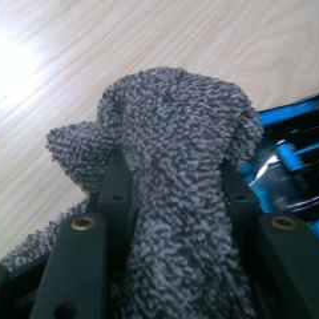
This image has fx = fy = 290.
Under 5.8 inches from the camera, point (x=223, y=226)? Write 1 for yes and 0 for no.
1

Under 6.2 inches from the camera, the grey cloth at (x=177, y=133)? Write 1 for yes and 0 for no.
1

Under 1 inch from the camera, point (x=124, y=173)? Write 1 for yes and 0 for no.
0

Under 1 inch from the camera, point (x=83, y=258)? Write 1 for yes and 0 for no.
0

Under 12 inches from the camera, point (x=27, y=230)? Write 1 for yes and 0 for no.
1

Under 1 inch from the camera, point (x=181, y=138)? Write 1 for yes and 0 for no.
0

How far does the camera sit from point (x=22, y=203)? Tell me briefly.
The camera is separated from point (x=22, y=203) by 5.7 inches.

